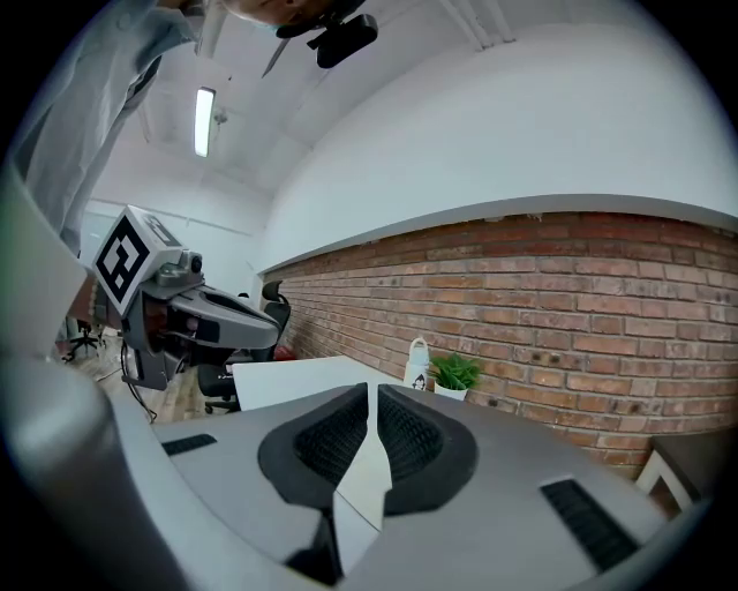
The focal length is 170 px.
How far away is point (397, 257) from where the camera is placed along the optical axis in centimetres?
87.5

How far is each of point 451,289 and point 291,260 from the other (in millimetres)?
1589

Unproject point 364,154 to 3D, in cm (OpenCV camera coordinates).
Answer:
(-4.4, -100.3, 101.0)

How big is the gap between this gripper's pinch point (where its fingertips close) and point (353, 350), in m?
0.931

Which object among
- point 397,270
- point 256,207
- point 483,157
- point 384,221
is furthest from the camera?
point 256,207

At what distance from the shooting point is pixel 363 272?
3.404ft

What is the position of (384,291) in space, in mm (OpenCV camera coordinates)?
(69, -33, 899)

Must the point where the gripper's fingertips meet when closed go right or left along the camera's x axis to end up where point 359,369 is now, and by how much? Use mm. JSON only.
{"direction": "left", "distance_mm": 54}

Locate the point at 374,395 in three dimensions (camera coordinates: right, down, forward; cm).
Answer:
(1.1, 36.4, 59.8)

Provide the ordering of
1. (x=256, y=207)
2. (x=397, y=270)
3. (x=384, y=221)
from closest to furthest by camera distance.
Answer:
(x=384, y=221), (x=397, y=270), (x=256, y=207)

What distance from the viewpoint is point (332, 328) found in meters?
1.178

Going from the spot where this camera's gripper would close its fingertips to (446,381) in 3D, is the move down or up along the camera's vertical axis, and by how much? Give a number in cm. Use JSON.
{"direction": "down", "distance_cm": 21.1}

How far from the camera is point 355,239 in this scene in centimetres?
97.4

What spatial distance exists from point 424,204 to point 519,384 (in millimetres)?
737

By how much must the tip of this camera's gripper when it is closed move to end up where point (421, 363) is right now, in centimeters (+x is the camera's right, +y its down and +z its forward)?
(18.5, 17.8, 47.5)

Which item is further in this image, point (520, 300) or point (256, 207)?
point (256, 207)

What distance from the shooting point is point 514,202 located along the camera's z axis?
0.419 m

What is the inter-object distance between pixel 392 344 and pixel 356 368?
0.227m

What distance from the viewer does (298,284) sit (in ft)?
5.679

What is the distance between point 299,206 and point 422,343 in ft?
6.409

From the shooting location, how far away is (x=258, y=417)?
0.055 m

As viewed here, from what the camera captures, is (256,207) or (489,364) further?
(256,207)

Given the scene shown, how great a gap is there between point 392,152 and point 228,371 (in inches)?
73.26

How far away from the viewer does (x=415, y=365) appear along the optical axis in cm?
58.6

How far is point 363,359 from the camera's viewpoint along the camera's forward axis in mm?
929

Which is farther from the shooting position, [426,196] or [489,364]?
[426,196]

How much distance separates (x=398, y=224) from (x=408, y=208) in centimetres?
8.4
